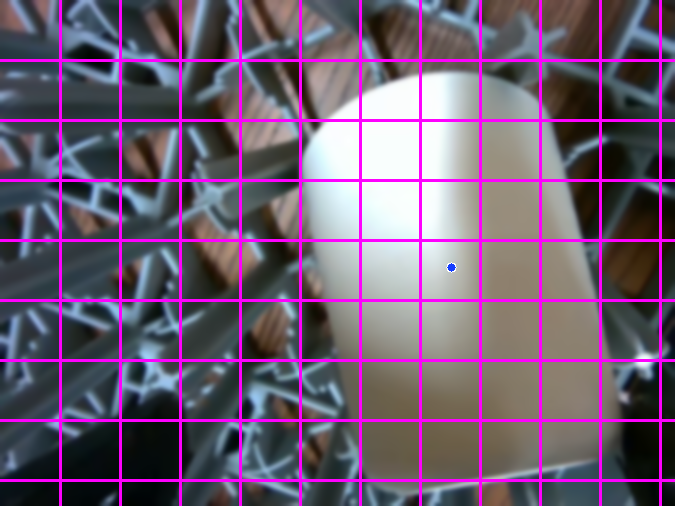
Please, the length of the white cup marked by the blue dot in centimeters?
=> around 8.4 cm
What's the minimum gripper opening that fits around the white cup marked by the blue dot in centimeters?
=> around 6.0 cm
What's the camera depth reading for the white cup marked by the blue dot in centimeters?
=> around 9.1 cm
